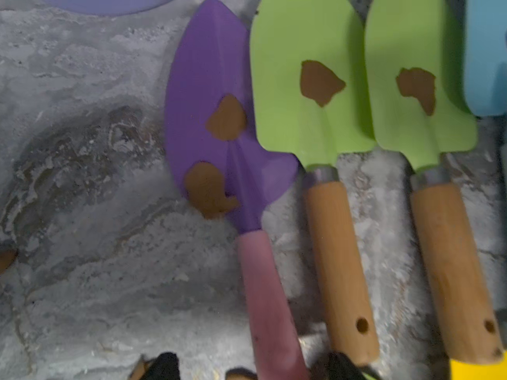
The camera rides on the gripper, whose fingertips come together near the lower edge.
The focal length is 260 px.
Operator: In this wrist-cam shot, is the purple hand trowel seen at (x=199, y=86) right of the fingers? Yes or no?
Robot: No.
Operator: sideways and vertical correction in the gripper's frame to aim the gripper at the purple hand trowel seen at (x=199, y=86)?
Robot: Left 3.0 cm and up 8.5 cm.
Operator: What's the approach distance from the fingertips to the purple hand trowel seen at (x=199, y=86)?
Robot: 9.3 cm.
